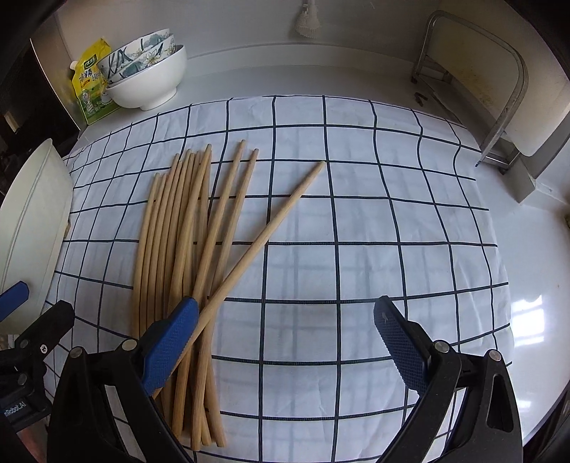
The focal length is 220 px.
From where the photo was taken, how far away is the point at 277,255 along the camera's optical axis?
0.146 metres

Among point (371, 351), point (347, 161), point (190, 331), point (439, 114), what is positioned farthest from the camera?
point (439, 114)

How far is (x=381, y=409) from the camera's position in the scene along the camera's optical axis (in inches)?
3.96

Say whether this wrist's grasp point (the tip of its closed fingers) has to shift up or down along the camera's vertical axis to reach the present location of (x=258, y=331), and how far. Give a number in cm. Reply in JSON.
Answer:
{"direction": "down", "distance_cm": 1.8}

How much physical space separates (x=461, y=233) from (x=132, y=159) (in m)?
0.339

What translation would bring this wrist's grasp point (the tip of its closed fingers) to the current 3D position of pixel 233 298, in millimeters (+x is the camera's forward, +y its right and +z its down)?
(6, -35, -1)

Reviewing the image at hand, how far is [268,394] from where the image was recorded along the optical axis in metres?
0.110

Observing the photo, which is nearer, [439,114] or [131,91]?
[131,91]

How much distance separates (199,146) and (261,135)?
2.49 inches

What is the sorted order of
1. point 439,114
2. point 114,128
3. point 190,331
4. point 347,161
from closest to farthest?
point 190,331 < point 347,161 < point 439,114 < point 114,128

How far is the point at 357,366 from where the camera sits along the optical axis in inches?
4.52

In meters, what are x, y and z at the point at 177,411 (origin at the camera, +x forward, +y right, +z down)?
(0.094, -0.068, 0.106)

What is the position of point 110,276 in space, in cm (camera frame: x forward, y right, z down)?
(14.1, -14.9, 2.8)

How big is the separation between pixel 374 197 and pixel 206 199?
0.132 m

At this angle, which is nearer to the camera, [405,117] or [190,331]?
[190,331]

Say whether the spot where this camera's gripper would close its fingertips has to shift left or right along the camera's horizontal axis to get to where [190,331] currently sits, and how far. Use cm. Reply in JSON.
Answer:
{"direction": "left", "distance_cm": 5.0}

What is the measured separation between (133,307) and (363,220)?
18.2cm

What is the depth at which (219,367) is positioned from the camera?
117mm

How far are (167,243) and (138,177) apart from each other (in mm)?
100

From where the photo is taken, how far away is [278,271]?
142 mm

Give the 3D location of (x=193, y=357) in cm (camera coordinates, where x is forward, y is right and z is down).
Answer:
(11.4, -5.7, 7.1)

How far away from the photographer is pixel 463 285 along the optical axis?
12.7 cm

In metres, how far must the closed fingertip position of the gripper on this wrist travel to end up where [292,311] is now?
0.007

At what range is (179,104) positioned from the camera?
0.798 ft

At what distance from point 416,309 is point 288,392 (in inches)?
3.93

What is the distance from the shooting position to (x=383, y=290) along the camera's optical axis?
13.3 centimetres

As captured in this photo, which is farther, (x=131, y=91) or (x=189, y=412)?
(x=131, y=91)
